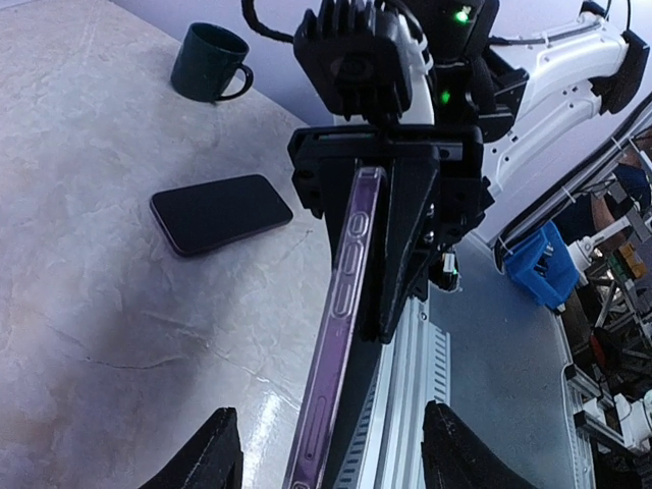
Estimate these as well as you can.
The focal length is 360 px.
Prompt: Is the spot at [142, 183] more remote from the camera than the spot at [615, 284]?
Response: No.

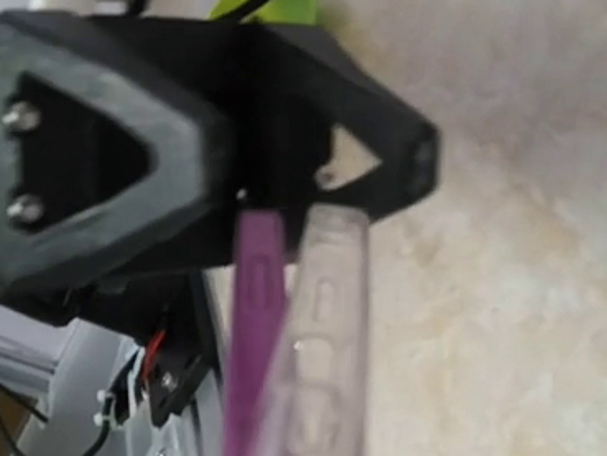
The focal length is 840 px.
Prompt: Is the spot at [5, 331] more remote from the camera than the spot at [463, 328]?
Response: Yes.

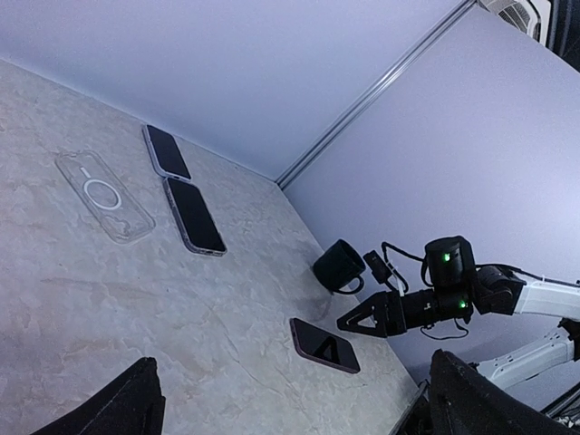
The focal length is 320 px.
Prompt: Is the spot at [26, 332] more remote from the camera than the spot at [124, 188]?
Response: No.

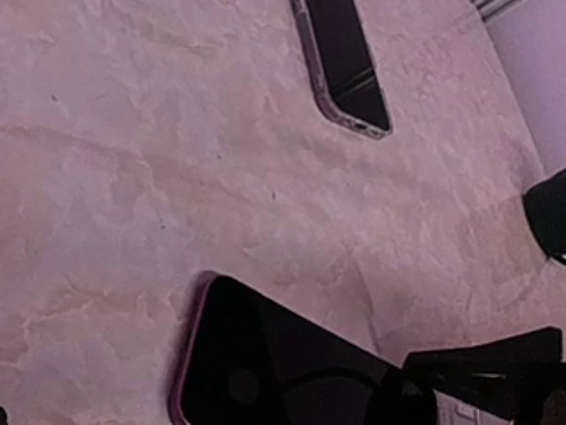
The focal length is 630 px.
Prompt: Is the spot at [287, 103] more remote from the camera than the spot at [501, 22]?
Response: No.

